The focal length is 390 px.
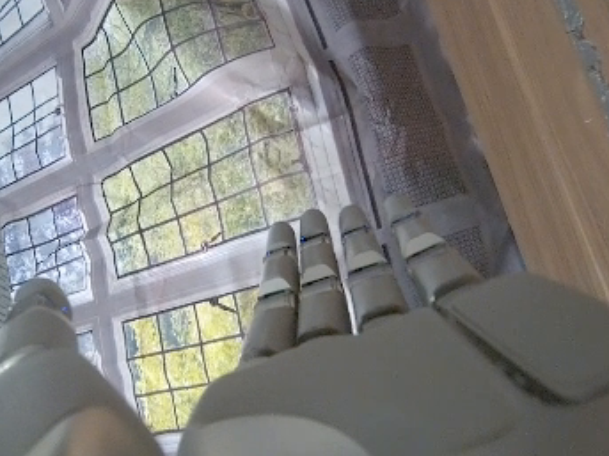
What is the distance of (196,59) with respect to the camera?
55.3cm

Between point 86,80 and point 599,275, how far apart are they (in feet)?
2.406

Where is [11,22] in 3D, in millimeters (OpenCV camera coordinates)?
(-583, -376, 733)

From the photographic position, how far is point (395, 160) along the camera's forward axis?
0.516m

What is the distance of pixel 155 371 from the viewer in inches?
22.13

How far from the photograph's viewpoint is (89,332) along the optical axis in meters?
0.605

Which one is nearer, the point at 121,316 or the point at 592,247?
the point at 592,247

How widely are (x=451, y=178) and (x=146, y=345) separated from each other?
0.480 m

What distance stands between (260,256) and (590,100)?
1.167ft

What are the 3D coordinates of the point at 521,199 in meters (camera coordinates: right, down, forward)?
(0.232, -0.027, 0.469)

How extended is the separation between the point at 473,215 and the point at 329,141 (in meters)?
0.198

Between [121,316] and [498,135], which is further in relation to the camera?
[121,316]

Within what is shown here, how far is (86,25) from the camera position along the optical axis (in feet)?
2.136

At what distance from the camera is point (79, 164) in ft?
2.101

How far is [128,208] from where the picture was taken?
60.3cm

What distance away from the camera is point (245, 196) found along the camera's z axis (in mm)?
534

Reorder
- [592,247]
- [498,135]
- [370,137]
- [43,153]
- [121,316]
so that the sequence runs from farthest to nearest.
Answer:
[43,153] → [121,316] → [370,137] → [498,135] → [592,247]

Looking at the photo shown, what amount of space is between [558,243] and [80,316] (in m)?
0.659

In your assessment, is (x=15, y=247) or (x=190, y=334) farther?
(x=15, y=247)

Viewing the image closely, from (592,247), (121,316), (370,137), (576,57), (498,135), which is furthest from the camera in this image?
(121,316)

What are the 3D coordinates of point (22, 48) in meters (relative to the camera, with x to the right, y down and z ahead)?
(-0.549, -0.320, 0.717)

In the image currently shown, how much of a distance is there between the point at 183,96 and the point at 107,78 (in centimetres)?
16.9

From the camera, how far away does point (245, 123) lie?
54.2cm
